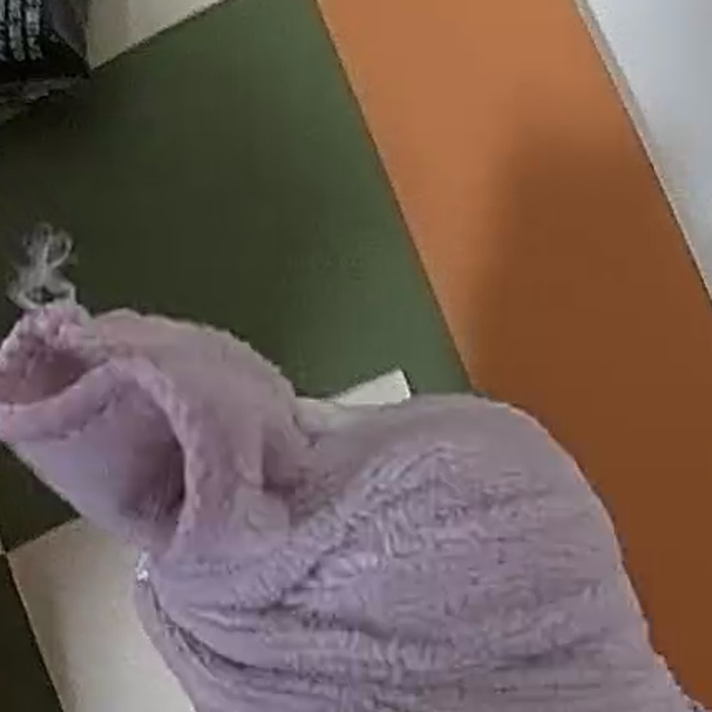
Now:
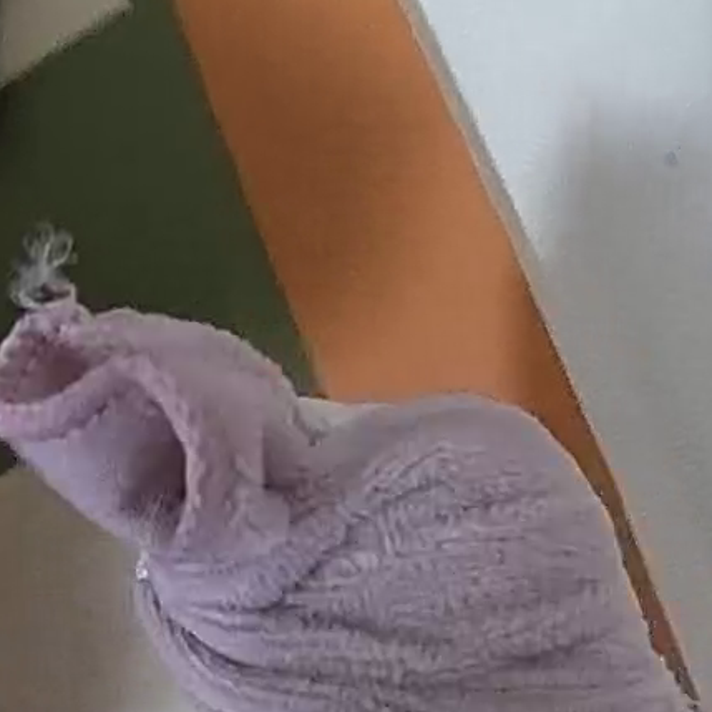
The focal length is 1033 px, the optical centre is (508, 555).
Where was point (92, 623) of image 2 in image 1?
hidden
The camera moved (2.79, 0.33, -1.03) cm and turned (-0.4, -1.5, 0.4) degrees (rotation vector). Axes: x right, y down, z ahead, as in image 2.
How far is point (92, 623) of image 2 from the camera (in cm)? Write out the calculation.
Match in image 1: hidden, so can't triangulate
Estimated depth ≈ 15.8 cm
